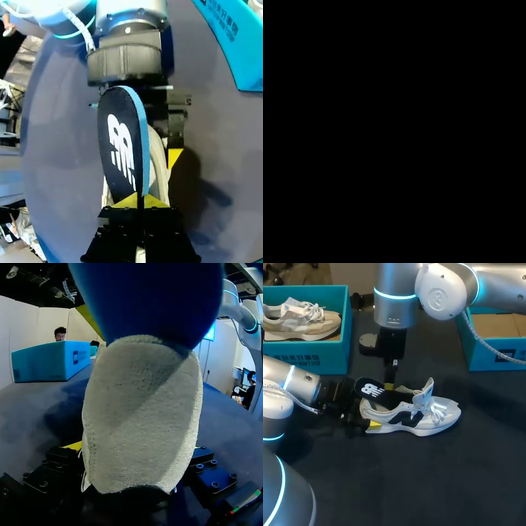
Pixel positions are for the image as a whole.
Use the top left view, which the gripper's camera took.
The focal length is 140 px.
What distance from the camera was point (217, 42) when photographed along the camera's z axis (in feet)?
0.706

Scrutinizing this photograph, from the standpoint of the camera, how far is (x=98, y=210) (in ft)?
0.796

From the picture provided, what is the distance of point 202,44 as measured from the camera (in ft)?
0.735

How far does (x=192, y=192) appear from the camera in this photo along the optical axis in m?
0.195

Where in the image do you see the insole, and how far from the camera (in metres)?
(123,145), 0.100 metres

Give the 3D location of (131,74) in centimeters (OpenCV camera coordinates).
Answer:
(0.0, -3.9, 8.8)

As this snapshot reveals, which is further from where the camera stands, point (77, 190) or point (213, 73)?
point (77, 190)

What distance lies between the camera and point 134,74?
0.088 meters

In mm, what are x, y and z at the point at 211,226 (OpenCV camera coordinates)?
(143, 169, 170)

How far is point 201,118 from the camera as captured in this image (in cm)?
20.9

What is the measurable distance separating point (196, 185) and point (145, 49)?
20.8cm

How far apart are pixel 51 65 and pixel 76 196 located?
16.38 inches

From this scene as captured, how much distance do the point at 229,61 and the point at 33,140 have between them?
0.540m

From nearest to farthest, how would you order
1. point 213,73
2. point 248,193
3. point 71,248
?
1. point 248,193
2. point 213,73
3. point 71,248

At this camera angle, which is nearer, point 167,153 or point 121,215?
point 121,215

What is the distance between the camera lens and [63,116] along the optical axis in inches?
11.96

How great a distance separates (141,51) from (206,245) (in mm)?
317

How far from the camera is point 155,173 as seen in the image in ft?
0.477
